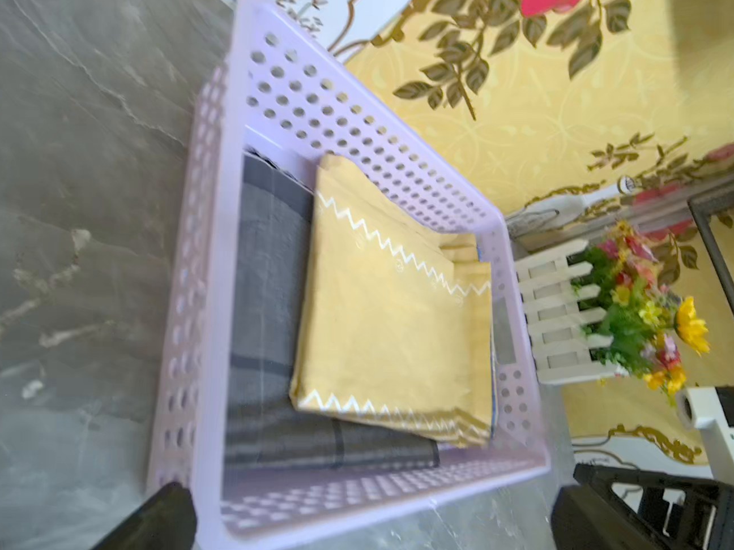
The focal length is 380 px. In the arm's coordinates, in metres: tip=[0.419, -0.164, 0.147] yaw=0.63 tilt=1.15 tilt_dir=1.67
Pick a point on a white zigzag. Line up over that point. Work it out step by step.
White zigzag: pixel (423, 266)
Spot straight below the gripper: (145, 495)
Offset right in the picture ≈ 0.204 m
Offset up in the picture ≈ 0.186 m
Picture right, in the arm's axes = (cos(yaw), sin(yaw)) = (cos(0.63), sin(0.63)) = (0.808, 0.589)
Picture up, in the arm's axes = (-sin(yaw), cos(yaw)) = (-0.589, 0.808)
Move = offset right × picture right + offset up × picture up = 0.204 × (0.808, 0.589) + 0.186 × (-0.589, 0.808) = (0.055, 0.270) m
Goal = tip + move = (0.419, -0.164) + (0.055, 0.270) = (0.474, 0.106) m
Length of the move = √(0.055² + 0.270²) = 0.276 m
Lined up already (within 0.02 m)? 0.276 ≥ 0.02, so no
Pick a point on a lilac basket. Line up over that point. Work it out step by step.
Lilac basket: pixel (283, 104)
Spot straight below the gripper: (145, 495)
Offset right in the picture ≈ 0.024 m
Offset up in the picture ≈ 0.233 m
Picture right, in the arm's axes = (cos(yaw), sin(yaw)) = (cos(0.63), sin(0.63)) = (0.808, 0.589)
Picture up, in the arm's axes = (-sin(yaw), cos(yaw)) = (-0.589, 0.808)
Move = offset right × picture right + offset up × picture up = 0.024 × (0.808, 0.589) + 0.233 × (-0.589, 0.808) = (-0.118, 0.202) m
Goal = tip + move = (0.419, -0.164) + (-0.118, 0.202) = (0.301, 0.038) m
Length of the move = √((-0.118)² + 0.202²) = 0.234 m
Lined up already (within 0.02 m)? 0.234 ≥ 0.02, so no
